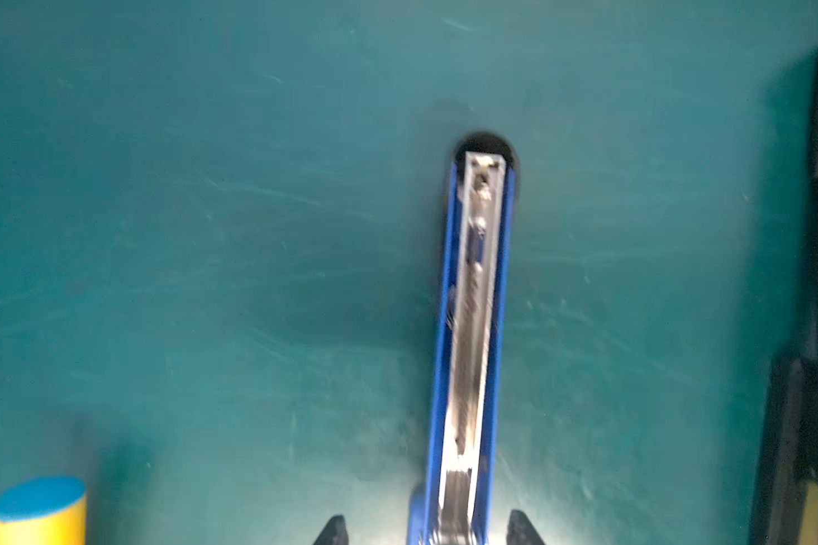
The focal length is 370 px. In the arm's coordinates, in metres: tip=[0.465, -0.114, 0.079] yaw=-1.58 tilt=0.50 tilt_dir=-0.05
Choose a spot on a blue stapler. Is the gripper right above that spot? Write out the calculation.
Blue stapler: at (467, 318)
Going straight down, the gripper lands at: (419, 432)
Gap right in the image ≈ 0.020 m
Gap up in the image ≈ 0.047 m
Image right, in the arm's axes = (cos(yaw), sin(yaw)) = (cos(-1.58), sin(-1.58)) = (-0.009, -1.000)
Image up, in the arm's axes = (-sin(yaw), cos(yaw)) = (1.000, -0.009)
Move = gap right × image right + gap up × image up = 0.020 × (-0.009, -1.000) + 0.047 × (1.000, -0.009) = (0.047, -0.020) m
Goal = tip + move = (0.465, -0.114) + (0.047, -0.020) = (0.512, -0.134) m
Length of the move = √(0.047² + (-0.020)²) = 0.051 m
Lined up (within 0.02 m)? 0.051 ≥ 0.02, so no
